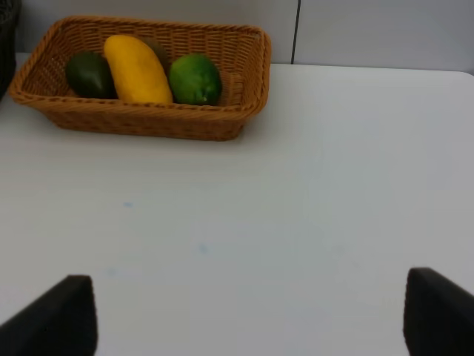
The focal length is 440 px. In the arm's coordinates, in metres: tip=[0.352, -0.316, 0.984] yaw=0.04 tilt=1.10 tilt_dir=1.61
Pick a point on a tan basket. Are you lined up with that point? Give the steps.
Tan basket: pixel (148, 122)
Spot straight below the gripper: below the image
Gap right in the image ≈ -0.105 m
Gap up in the image ≈ 0.330 m
Image right, in the arm's axes = (cos(yaw), sin(yaw)) = (cos(0.04), sin(0.04)) = (0.999, 0.040)
Image up, in the arm's axes = (-sin(yaw), cos(yaw)) = (-0.040, 0.999)
Move = gap right · image right + gap up · image up = -0.105 · (0.999, 0.040) + 0.330 · (-0.040, 0.999) = (-0.118, 0.325) m
Target = tip + move = (0.352, -0.316) + (-0.118, 0.325) = (0.234, 0.009) m
Length of the move = √((-0.118)² + 0.325²) = 0.346 m
Lined up (within 0.02 m)? 0.346 ≥ 0.02, so no
